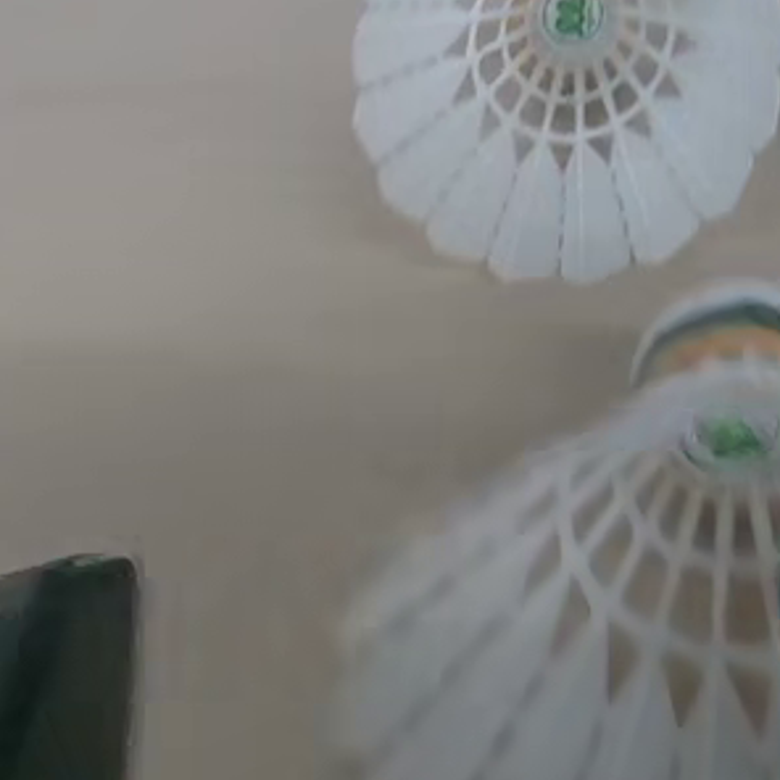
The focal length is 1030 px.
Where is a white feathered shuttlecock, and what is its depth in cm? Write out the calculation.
Pixel: (575, 32)
Opposite edges: (357, 71), (778, 71)
Span in pixels = 778 − 357 = 421 px
Physical span ≈ 6.5 cm
Depth = focal length × physical span / span in pixels = 1030 × 6.5 / 421 = 15.9 cm
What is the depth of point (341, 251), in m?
0.182
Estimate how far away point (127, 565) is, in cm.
10.2
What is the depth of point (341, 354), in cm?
16.3
